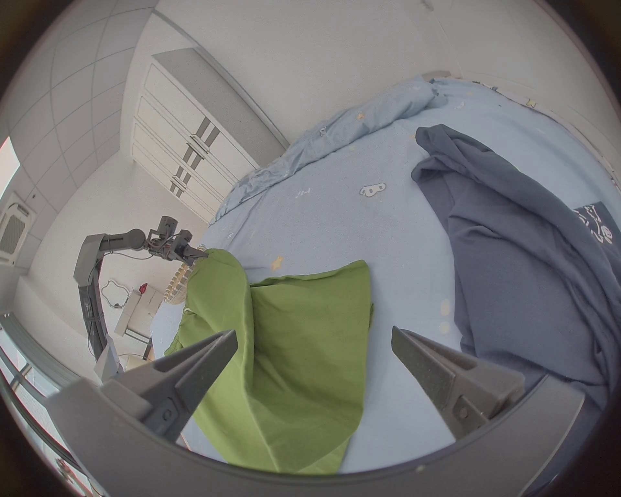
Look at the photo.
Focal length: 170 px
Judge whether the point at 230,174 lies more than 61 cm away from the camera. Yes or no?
yes
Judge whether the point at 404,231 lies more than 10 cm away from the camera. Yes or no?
yes
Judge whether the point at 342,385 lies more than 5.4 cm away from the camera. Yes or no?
yes
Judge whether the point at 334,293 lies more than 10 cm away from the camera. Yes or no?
yes
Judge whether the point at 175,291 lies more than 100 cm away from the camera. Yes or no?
no
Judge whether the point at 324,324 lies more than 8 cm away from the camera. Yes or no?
yes
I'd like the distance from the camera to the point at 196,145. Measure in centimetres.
122.4 cm
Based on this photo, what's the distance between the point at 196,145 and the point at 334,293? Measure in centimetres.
181.3 cm
